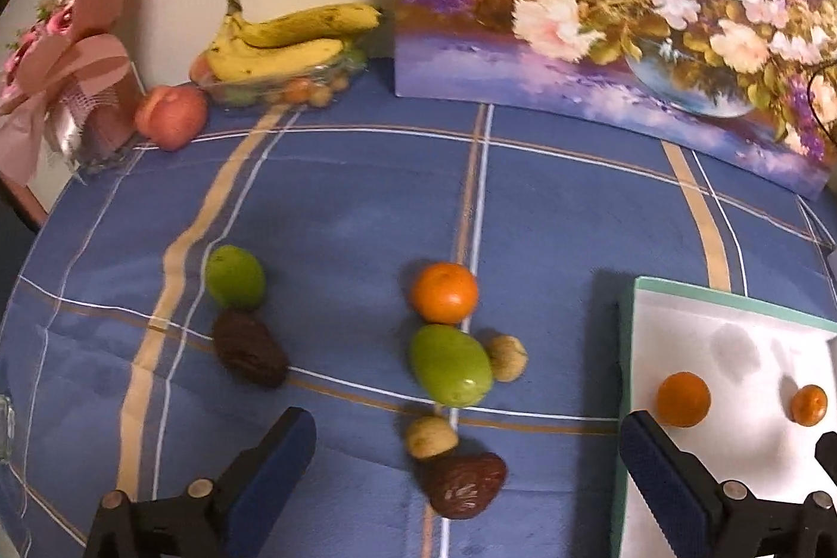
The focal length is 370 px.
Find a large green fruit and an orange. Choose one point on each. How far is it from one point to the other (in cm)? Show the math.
Large green fruit: at (450, 363), depth ≈ 18.4 cm
Orange: at (446, 288), depth ≈ 20.6 cm
Difference in the image plane ≈ 3.9 cm
Depth difference = 20.6 - 18.4 = 2.2 cm
Straight-line distance = √(difference in the image plane² + depth difference²) = √(3.9² + 2.2²) = 4.5 cm
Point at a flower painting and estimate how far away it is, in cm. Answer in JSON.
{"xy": [628, 22], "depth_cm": 24.1}
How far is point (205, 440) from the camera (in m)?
0.178
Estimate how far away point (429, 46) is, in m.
0.289
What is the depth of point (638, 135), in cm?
33.2
